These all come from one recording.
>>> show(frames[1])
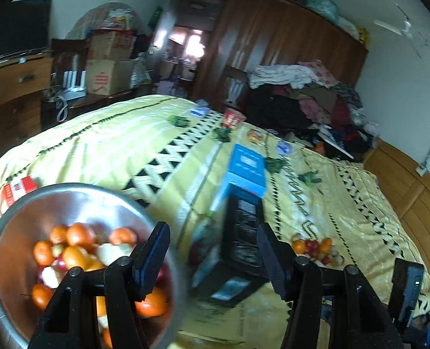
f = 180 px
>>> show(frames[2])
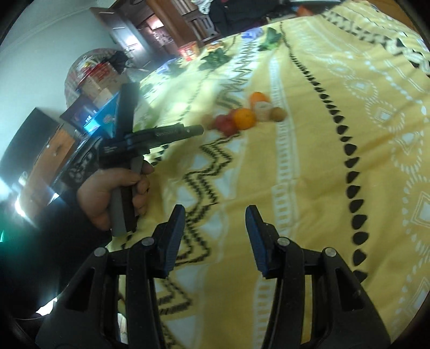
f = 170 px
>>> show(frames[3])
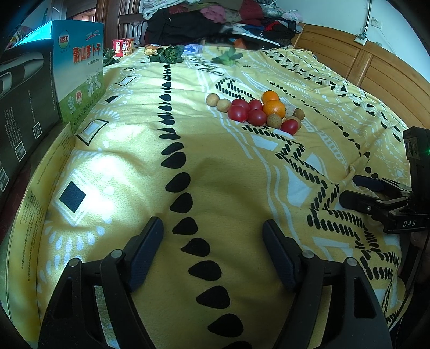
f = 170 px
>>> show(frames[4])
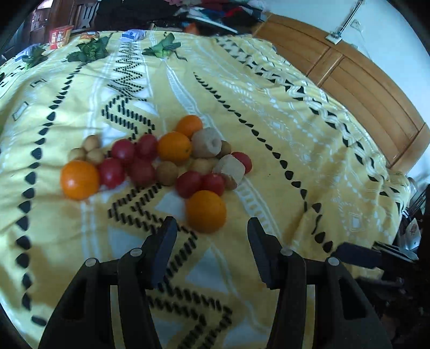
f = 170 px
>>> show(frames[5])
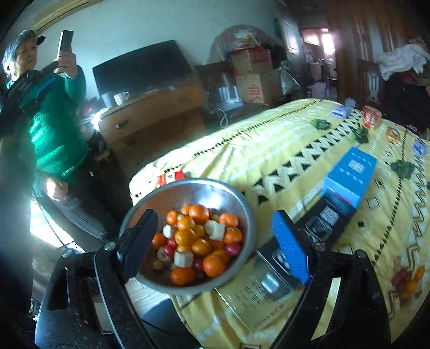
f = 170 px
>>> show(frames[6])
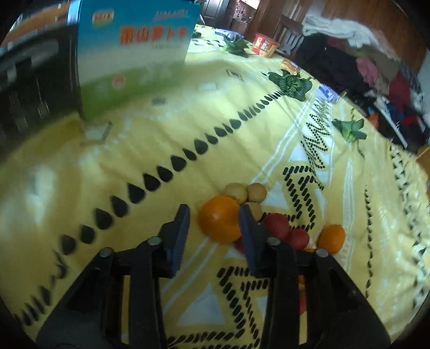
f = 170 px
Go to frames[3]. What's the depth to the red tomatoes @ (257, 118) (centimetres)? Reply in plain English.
Looks like 22.5 centimetres.
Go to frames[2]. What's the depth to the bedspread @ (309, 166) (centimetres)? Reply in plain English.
Around 17.3 centimetres.
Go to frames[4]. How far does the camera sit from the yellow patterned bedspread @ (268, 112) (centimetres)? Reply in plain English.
Around 36.1 centimetres.
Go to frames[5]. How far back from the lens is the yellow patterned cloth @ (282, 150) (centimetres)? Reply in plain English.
Maybe 59.7 centimetres.
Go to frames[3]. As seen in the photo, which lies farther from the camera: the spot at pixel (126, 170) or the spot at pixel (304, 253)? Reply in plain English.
Looks like the spot at pixel (126, 170).
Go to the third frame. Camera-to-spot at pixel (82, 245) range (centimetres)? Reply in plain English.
Looks like 7.2 centimetres.
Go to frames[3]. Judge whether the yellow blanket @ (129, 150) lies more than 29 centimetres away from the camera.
No.
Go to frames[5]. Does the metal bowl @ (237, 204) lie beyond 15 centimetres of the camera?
Yes.
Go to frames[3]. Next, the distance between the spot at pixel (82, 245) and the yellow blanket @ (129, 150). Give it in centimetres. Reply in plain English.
About 9.0 centimetres.
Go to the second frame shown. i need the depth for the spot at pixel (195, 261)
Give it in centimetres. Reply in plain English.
Looks like 16.7 centimetres.
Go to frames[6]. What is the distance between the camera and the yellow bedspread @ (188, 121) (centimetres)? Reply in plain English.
19.5 centimetres or so.
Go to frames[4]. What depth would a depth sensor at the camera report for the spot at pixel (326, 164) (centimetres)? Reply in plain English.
Roughly 27.9 centimetres from the viewpoint.
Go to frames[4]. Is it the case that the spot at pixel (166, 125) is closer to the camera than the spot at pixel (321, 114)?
Yes.
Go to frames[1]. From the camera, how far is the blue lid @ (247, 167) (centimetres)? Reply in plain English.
38.0 centimetres.
